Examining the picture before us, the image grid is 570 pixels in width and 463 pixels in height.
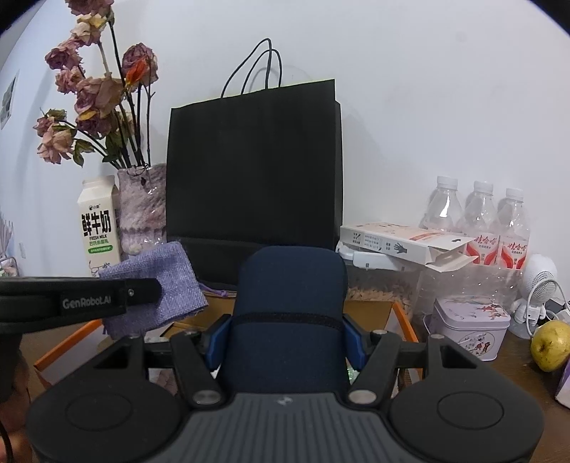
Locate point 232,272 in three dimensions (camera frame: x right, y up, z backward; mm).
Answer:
(-73, -20, -354)

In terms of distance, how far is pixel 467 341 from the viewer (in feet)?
0.838

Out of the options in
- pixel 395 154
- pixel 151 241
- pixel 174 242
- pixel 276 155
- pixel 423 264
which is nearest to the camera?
pixel 174 242

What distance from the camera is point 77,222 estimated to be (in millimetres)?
625

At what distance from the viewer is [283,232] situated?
316 millimetres

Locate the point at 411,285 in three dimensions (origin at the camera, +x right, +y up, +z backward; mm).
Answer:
(152, -34, -295)

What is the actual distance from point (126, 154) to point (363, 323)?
0.439 meters

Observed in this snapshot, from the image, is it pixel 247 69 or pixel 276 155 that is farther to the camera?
pixel 247 69

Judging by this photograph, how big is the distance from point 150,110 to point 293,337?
0.565 meters

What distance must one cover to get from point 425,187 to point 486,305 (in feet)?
0.638

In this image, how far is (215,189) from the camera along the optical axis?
1.091 ft

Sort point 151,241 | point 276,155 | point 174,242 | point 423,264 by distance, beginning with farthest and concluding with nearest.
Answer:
point 151,241 → point 276,155 → point 423,264 → point 174,242

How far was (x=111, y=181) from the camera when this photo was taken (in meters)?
0.388

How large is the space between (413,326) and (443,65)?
41.7 centimetres

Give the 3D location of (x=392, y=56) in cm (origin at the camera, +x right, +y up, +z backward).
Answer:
(16.7, 31.6, -30.0)

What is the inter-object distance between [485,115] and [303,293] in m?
0.414

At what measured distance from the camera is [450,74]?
0.279 metres

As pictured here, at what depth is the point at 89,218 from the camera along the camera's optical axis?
1.186ft

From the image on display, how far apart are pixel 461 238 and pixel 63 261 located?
112.5cm

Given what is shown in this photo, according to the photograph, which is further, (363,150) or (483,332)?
(363,150)

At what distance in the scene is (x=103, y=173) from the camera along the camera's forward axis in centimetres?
53.8

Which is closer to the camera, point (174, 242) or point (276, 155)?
point (174, 242)

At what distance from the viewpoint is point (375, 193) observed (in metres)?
0.378
